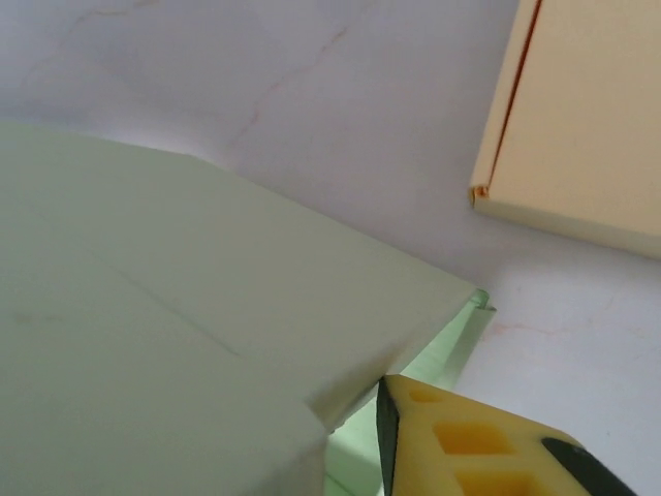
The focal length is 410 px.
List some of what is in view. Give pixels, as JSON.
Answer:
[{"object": "broad green panel", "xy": [155, 341]}]

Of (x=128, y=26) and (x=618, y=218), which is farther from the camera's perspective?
(x=128, y=26)

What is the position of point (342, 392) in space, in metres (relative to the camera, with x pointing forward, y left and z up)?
(0.082, -0.003, -0.029)

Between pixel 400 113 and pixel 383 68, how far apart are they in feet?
0.083

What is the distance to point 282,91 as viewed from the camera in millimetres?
220

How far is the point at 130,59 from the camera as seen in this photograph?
25.6cm

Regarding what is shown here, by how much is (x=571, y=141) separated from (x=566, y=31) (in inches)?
1.53

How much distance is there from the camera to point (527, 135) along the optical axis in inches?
5.58

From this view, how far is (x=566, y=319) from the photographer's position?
17.0 cm

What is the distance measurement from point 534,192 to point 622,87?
0.043 metres

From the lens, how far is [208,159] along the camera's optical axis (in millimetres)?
232

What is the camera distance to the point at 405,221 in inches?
7.64

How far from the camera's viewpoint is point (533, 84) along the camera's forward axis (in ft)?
0.466

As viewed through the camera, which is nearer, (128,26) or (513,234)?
(513,234)

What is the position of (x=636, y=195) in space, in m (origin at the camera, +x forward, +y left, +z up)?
(0.130, -0.100, 0.017)

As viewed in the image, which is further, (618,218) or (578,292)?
(578,292)

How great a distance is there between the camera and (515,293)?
17.7 cm

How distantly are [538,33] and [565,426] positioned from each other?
0.154 m
